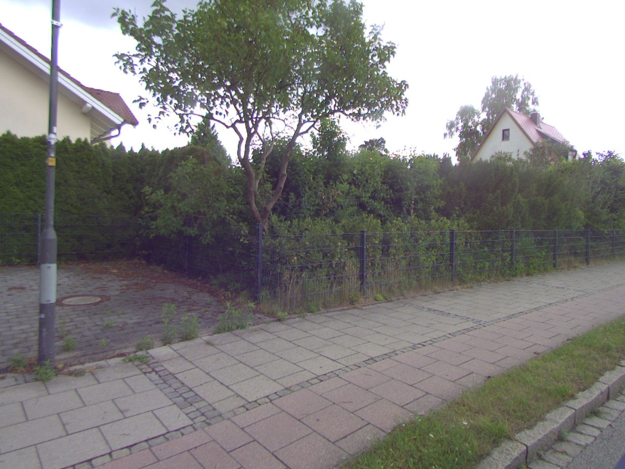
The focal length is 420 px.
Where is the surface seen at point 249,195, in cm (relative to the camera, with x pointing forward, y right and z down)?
(816, -122, -73)

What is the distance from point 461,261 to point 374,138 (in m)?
41.3

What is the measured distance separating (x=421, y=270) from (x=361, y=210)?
1887 millimetres

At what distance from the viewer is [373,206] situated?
8.87m

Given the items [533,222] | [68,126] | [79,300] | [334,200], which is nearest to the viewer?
[79,300]

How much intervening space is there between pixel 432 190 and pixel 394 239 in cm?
282

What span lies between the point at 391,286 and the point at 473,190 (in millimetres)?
5097

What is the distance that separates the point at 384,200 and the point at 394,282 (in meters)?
2.73

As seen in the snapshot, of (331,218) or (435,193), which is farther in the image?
(435,193)

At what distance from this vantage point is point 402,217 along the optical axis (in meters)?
8.51

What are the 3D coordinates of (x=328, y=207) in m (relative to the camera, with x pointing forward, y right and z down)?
(8.54, 0.33, -0.53)

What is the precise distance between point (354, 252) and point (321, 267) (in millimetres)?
881

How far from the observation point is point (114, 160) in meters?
10.2

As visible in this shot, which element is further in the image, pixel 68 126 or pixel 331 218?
pixel 68 126

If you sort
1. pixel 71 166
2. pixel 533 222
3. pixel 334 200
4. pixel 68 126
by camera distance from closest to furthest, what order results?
pixel 334 200
pixel 71 166
pixel 533 222
pixel 68 126

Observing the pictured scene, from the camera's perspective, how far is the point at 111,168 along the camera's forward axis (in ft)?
33.3

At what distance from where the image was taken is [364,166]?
8.80 meters

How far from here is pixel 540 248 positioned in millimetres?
10680

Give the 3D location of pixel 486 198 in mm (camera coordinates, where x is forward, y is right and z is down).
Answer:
(11174, 4643, -936)

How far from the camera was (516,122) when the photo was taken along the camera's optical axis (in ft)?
101

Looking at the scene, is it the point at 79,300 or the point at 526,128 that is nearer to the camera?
the point at 79,300

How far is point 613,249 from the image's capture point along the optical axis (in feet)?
47.2

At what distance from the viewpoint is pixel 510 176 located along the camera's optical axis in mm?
10847
